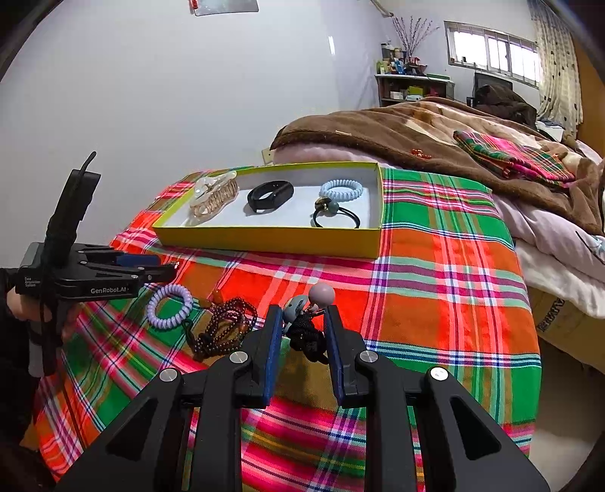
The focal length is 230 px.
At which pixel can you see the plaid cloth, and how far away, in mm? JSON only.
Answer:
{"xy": [435, 288], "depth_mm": 164}

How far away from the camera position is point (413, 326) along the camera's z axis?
145mm

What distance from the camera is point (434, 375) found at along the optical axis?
6.4cm

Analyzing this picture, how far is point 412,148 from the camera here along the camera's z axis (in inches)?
18.90

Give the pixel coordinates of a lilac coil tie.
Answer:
(169, 306)

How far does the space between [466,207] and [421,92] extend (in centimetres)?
220.8

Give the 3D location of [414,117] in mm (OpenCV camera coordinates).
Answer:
(391, -469, 625)

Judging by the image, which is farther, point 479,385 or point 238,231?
point 238,231

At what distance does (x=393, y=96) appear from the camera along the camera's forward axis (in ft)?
5.780

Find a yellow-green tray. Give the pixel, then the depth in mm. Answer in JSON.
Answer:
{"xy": [265, 243], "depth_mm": 223}

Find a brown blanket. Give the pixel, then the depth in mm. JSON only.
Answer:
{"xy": [416, 137], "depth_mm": 511}

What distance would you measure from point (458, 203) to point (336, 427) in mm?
279

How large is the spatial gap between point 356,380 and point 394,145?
53.9 cm

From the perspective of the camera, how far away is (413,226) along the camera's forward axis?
22.3 centimetres

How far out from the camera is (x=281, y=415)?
11.9cm

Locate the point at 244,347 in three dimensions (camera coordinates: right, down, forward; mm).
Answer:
(-23, 38, 88)

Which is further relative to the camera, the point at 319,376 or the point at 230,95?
the point at 230,95

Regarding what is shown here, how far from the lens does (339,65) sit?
132.6 cm

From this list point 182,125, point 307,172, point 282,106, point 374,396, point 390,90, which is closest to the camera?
point 374,396

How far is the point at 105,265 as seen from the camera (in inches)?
6.20

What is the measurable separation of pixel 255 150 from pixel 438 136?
0.946 metres
